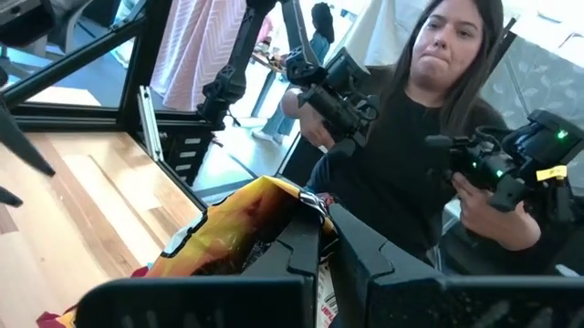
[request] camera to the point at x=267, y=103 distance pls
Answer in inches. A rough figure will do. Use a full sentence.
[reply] The estimated depth of the point at x=267, y=103 from the camera is 116 inches.
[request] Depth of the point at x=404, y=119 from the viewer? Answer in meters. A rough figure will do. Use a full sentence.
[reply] The point at x=404, y=119 sits 0.66 meters from the camera.
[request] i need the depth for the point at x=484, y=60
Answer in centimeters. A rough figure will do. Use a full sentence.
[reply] The camera sees the point at x=484, y=60 at a depth of 60 centimeters.
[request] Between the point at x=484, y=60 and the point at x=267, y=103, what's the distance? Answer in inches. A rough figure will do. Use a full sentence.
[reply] The point at x=267, y=103 lies at a distance from the point at x=484, y=60 of about 97 inches.
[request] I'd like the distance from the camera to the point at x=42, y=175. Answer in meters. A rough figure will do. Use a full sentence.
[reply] The point at x=42, y=175 lies at roughly 0.43 meters from the camera.
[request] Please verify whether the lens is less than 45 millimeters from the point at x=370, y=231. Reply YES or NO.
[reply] NO
